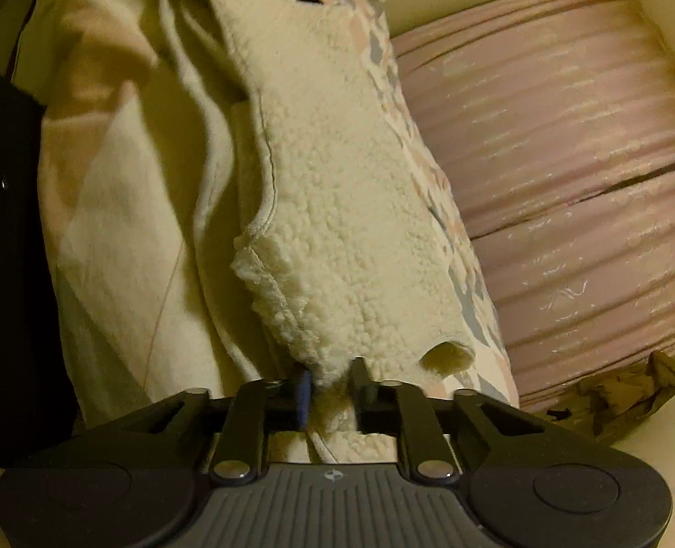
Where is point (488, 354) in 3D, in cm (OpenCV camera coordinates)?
(33.3, 17.5, 68.7)

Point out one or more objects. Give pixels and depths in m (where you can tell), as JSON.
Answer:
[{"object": "fleece garment", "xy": [338, 237]}, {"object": "mauve bedding", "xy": [568, 187], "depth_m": 1.616}]

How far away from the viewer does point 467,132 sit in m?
1.848

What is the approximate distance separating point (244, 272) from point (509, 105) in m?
2.182

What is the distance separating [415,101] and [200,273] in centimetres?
221.3

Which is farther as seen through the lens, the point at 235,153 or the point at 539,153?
the point at 539,153

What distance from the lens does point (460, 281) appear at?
2.677 feet

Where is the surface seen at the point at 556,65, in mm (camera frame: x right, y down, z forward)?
(1358, -1326, 1516)

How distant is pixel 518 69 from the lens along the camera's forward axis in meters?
1.634

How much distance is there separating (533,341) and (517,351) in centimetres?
12.3

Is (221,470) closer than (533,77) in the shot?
Yes

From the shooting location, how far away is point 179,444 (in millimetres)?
60

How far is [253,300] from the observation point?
0.115 m

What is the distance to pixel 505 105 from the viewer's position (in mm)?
1721

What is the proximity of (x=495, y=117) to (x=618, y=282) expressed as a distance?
1.235 m

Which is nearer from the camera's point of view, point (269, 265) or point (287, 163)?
point (269, 265)

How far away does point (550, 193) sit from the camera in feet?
5.475

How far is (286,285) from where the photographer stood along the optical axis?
0.114 meters
